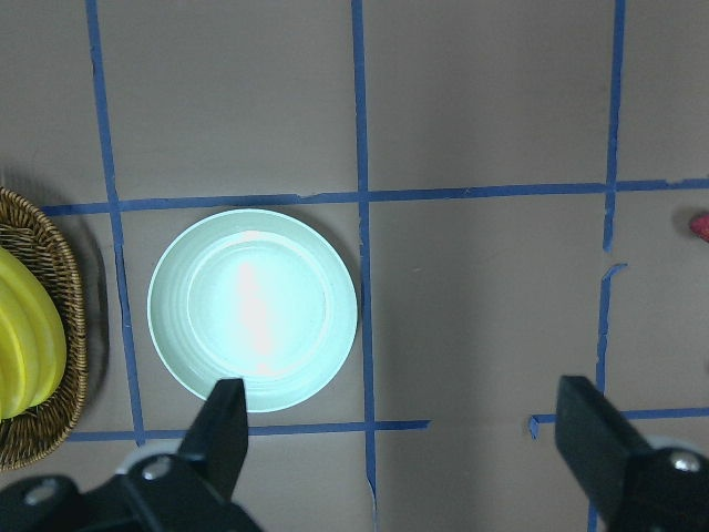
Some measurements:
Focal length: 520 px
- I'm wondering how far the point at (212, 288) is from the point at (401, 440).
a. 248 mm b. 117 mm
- a
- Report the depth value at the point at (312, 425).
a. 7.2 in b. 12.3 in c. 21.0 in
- c
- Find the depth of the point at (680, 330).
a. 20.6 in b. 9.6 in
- a
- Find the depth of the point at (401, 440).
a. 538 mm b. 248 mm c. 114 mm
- a
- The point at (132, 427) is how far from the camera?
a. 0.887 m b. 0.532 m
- b
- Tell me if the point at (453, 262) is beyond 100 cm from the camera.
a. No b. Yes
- a
